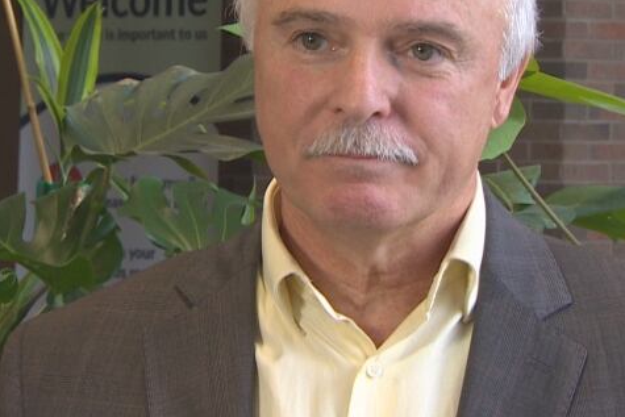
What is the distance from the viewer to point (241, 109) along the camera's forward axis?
433 cm

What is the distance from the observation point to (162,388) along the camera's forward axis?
2.74m

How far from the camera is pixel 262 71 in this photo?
2635 mm

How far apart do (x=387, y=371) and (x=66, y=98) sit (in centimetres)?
209

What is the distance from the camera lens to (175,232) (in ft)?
13.9

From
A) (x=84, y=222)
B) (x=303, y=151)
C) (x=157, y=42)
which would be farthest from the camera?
(x=157, y=42)

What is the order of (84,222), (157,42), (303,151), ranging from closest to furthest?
1. (303,151)
2. (84,222)
3. (157,42)

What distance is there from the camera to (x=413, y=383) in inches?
105

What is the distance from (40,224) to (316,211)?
1.52 meters

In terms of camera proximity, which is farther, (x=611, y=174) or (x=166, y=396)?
(x=611, y=174)

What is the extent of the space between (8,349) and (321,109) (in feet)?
1.72

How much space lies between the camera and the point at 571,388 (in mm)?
2635

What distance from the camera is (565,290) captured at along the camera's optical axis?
9.19ft

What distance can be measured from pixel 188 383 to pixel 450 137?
388 mm

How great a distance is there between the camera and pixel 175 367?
9.08 feet

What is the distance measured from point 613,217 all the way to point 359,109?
209cm

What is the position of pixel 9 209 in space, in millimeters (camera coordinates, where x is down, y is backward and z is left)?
(2, -4038, 458)

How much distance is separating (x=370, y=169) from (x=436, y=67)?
0.41 ft

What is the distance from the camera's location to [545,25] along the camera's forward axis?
38.2 feet

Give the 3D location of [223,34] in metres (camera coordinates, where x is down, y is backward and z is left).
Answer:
(-0.77, -11.80, 0.40)

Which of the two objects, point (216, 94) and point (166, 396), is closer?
point (166, 396)

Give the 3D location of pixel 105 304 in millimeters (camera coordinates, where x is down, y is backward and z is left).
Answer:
(104, -2891, 224)
